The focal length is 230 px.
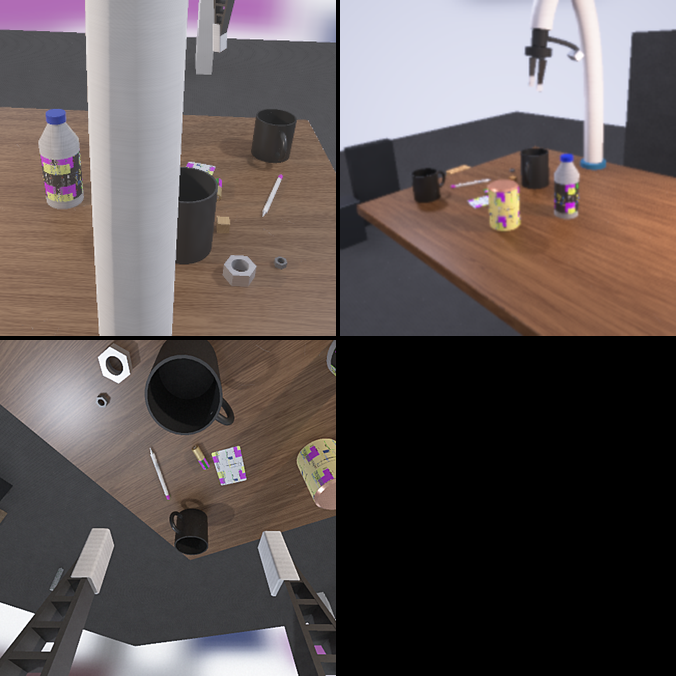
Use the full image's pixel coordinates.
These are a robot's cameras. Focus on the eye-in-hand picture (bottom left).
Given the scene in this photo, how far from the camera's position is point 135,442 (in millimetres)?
439

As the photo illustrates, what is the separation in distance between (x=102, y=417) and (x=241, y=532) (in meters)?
0.426

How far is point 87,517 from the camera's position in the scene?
7.019ft

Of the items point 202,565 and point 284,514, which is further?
point 202,565

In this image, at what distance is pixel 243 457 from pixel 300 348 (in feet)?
0.605

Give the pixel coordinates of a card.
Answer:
(229, 465)

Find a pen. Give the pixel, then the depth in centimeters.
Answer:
(159,473), 47.9 centimeters

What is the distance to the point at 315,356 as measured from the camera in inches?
11.99

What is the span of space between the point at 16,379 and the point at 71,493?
163.6cm

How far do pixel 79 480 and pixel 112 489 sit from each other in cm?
139.6

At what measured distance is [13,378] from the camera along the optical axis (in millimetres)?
380

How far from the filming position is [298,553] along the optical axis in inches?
88.95

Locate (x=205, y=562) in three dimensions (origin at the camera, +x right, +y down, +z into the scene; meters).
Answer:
(0.426, 0.602, 2.541)

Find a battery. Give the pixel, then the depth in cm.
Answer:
(200,457), 43.0 cm

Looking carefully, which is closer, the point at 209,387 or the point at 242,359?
the point at 242,359

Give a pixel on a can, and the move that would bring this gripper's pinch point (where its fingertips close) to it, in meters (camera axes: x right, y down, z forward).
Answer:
[330, 474], offset (0.236, -0.068, 0.199)

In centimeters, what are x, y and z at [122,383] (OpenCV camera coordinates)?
(-6.9, -19.1, 36.5)

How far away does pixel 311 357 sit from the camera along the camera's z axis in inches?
12.04

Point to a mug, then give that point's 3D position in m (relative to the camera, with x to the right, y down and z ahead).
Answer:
(186, 388), at (0.029, -0.182, 0.354)

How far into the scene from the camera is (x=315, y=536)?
80.51 inches

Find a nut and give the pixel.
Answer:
(108, 367)

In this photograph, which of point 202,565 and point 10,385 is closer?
point 10,385

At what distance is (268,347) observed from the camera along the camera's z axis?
0.305m
